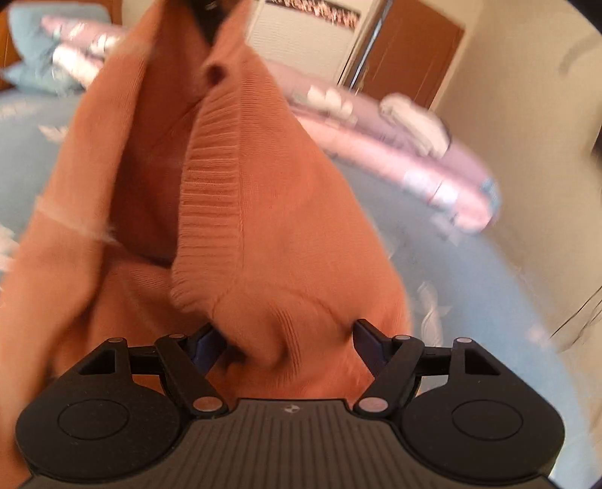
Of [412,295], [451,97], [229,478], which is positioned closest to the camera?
[229,478]

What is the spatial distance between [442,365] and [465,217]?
889mm

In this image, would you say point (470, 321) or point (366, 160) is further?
point (366, 160)

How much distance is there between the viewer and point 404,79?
2210mm

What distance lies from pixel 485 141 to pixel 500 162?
0.977 ft

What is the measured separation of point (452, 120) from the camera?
206.4 centimetres

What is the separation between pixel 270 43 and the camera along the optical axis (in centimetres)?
172.1

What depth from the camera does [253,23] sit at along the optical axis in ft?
5.308

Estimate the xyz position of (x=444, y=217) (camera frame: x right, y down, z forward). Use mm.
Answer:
(432, -120, 712)

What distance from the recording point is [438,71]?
213.2cm

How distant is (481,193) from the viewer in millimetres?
762

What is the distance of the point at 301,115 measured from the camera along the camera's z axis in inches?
27.39

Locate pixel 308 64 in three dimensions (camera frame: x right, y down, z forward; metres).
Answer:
(0.125, -1.535, 1.825)

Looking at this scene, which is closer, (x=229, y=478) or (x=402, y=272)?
(x=229, y=478)

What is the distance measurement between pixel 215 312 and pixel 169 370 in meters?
0.042

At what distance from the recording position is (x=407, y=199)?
0.675 m

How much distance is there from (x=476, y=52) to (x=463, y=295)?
111.58 inches
